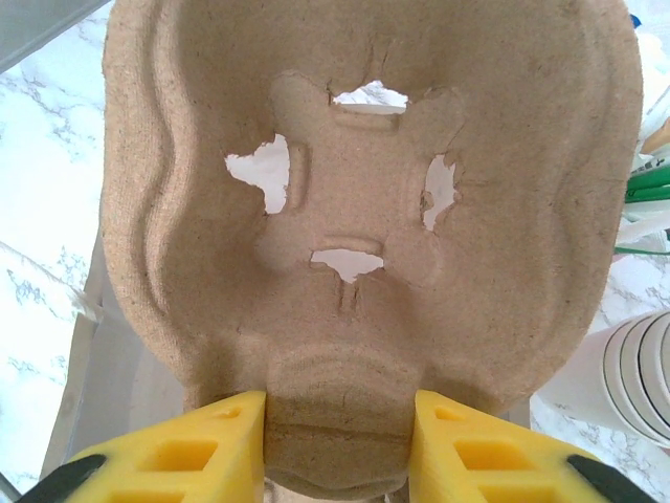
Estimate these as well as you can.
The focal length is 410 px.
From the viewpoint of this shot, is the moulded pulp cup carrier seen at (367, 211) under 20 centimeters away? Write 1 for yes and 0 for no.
1
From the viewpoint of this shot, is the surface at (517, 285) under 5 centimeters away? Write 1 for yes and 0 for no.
0
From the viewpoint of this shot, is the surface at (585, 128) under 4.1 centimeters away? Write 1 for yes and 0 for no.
0
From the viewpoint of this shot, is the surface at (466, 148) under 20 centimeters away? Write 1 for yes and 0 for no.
1
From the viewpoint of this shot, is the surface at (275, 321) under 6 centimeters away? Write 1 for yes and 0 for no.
0
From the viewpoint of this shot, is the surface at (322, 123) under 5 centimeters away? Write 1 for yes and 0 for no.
0
